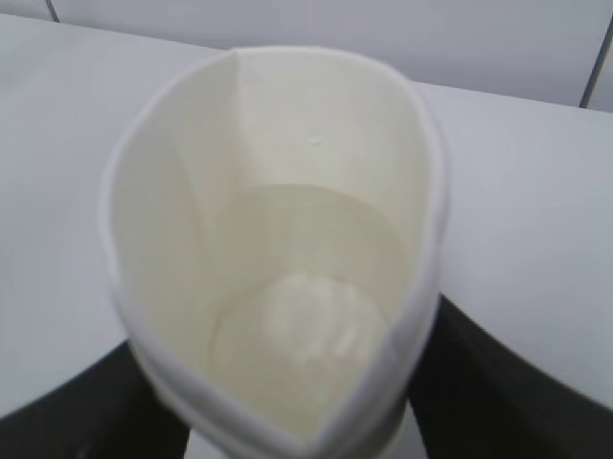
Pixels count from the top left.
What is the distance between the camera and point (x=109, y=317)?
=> approximately 18.2 centimeters
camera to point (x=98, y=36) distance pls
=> approximately 37.3 centimeters
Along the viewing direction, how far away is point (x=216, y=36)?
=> approximately 34.7 centimeters
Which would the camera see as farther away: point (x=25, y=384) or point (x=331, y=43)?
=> point (x=331, y=43)
